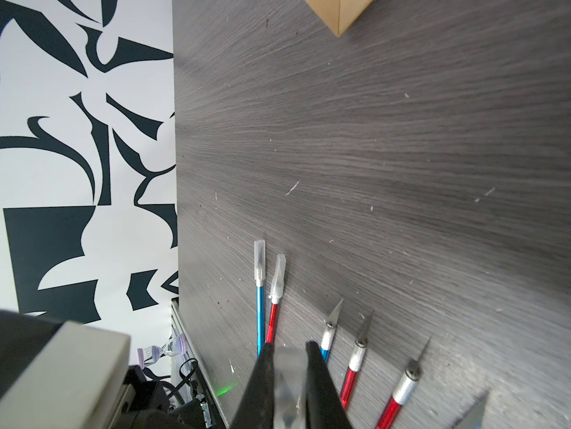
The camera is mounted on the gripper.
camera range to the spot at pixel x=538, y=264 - 3.7 inches.
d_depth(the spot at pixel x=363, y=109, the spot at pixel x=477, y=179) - 1.8 inches.
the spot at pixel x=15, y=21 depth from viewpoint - 16.7 inches.
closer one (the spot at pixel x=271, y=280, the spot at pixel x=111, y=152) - The spot at pixel x=271, y=280.
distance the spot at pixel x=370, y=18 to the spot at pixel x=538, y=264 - 5.9 inches.
